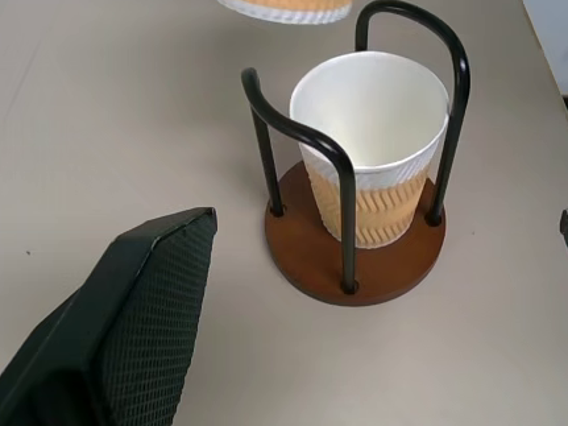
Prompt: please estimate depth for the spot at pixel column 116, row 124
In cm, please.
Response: Looks like 37.2 centimeters.

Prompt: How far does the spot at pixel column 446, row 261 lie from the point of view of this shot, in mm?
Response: I'd say 290 millimeters.

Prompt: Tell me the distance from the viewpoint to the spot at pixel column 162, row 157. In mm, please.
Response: 350 millimeters from the camera.

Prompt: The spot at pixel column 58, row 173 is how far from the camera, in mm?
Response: Depth: 356 millimeters.

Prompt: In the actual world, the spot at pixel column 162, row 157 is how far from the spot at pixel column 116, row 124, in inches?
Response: Straight line: 2.0 inches.

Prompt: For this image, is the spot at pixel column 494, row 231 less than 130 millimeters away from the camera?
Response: No

